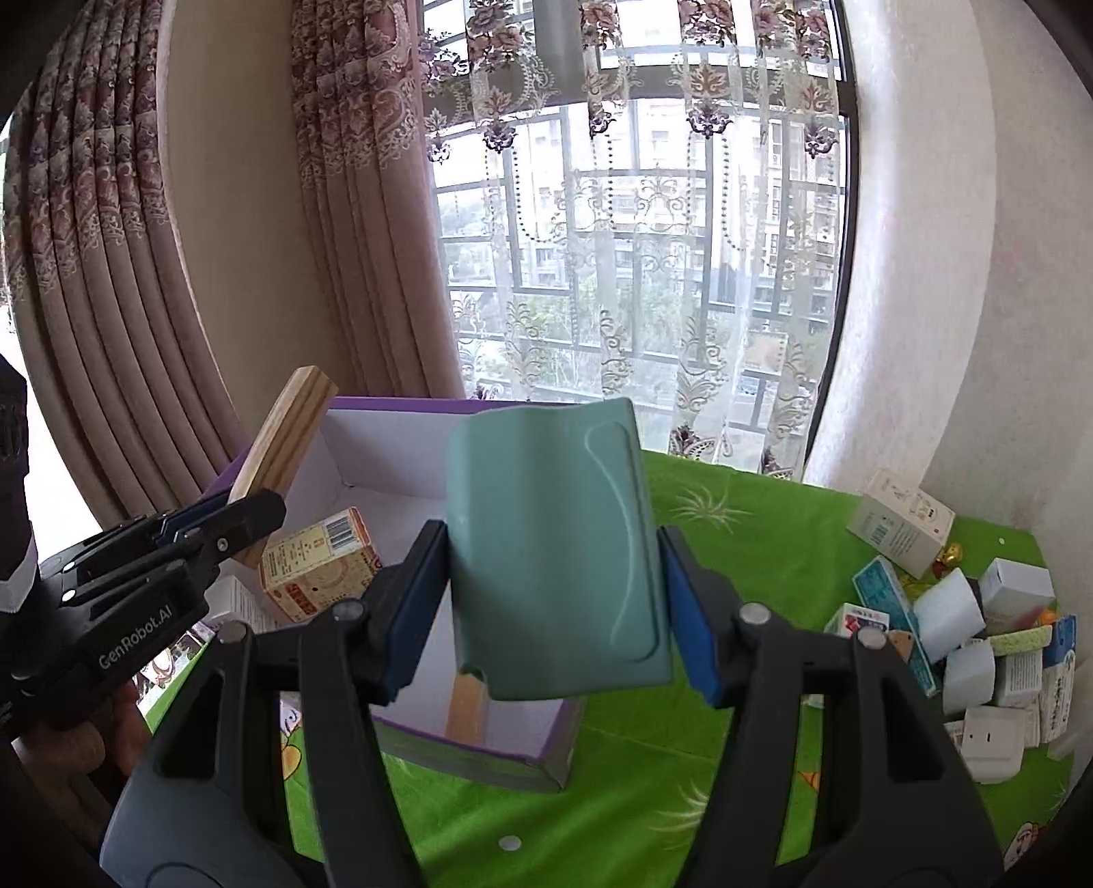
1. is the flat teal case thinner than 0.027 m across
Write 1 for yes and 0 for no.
0
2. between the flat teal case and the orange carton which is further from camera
I think the orange carton.
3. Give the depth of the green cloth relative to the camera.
The green cloth sits about 0.317 m away.
